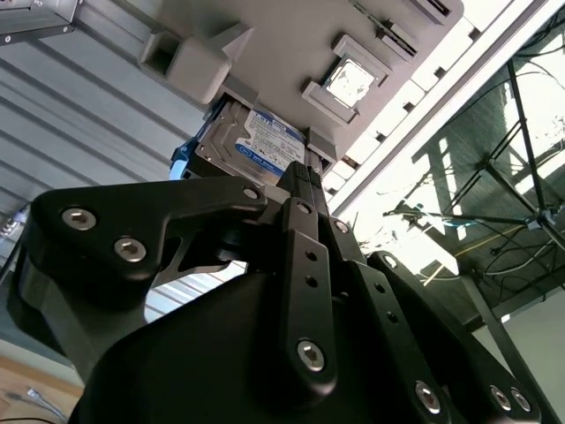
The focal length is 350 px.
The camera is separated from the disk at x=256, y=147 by 266 millimetres.
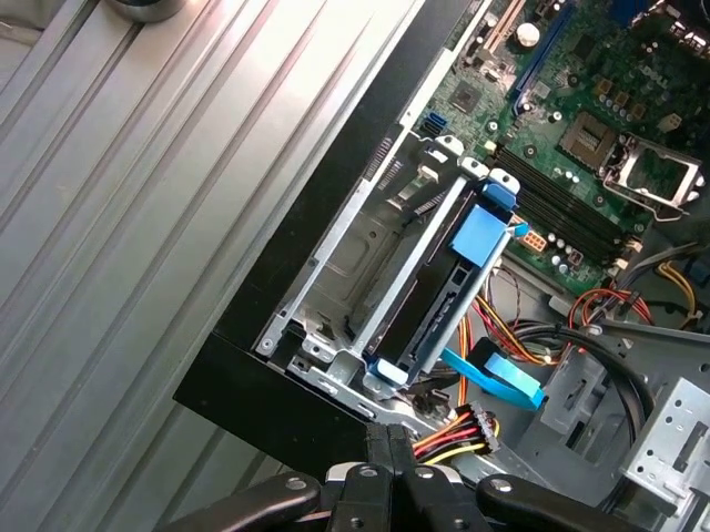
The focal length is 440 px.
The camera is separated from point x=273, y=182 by 375 millimetres.
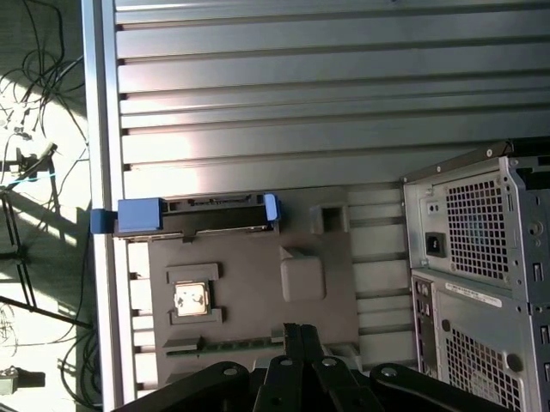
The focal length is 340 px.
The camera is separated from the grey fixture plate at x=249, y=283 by 364 millimetres.
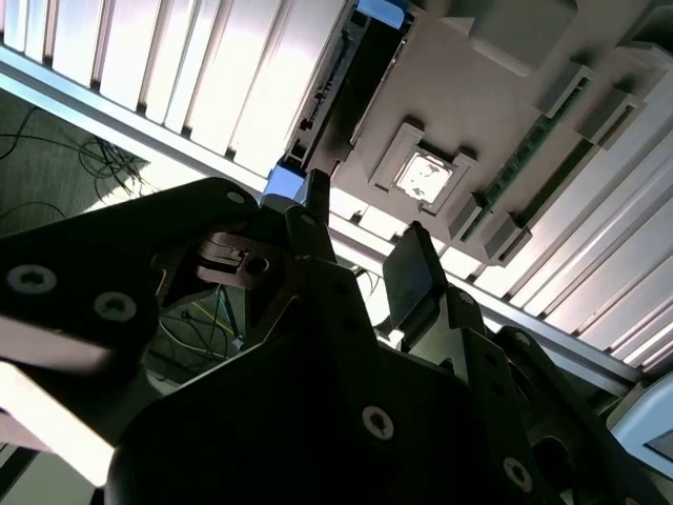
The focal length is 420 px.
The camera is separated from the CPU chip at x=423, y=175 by 316 millimetres.
